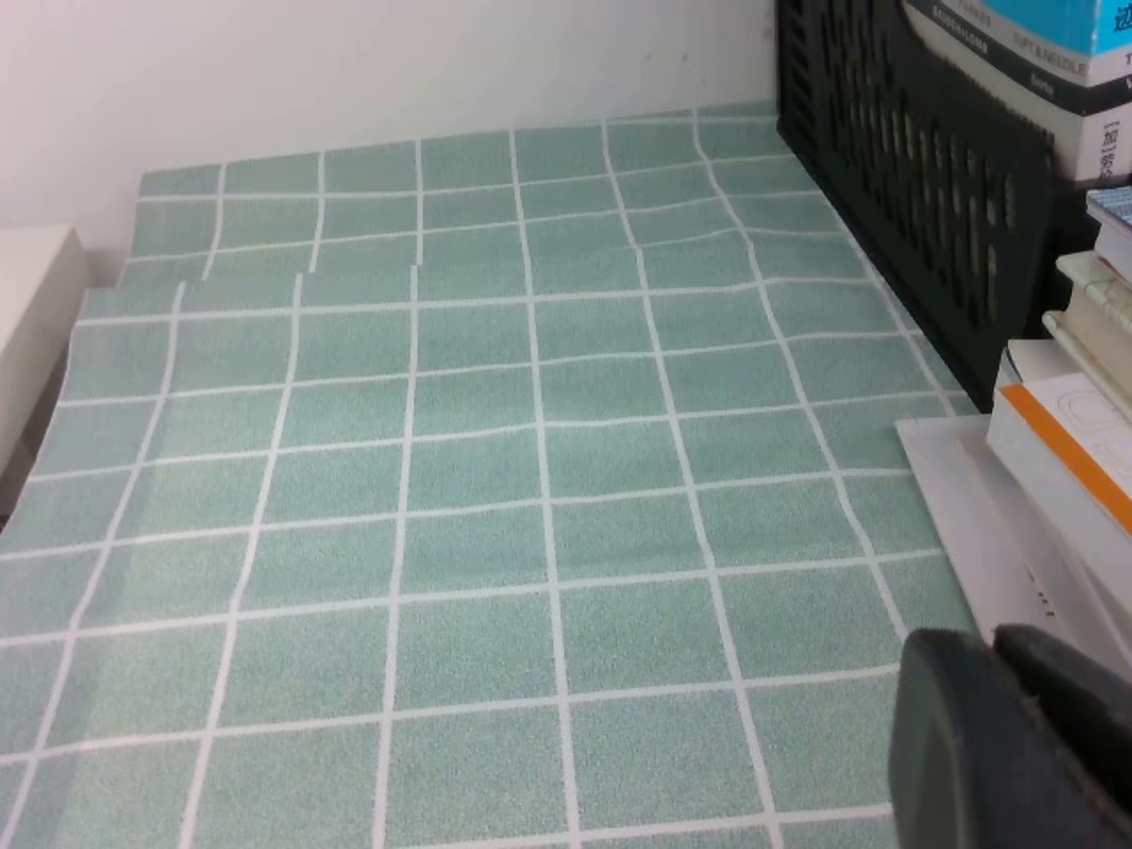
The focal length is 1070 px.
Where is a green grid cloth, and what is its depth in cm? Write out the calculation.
Pixel: (496, 460)
Edge pixels: (31, 477), (909, 475)
Span in pixels = sqrt((909 - 31)^2 + (477 - 475)^2) = 878 px
True span: about 30.7 cm
Distance = focal length * true span / span in pixels = 1070 * 30.7 / 878 = 37.4 cm
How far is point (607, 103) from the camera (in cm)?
57.8
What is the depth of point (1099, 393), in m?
0.30
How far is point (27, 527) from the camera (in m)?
0.37
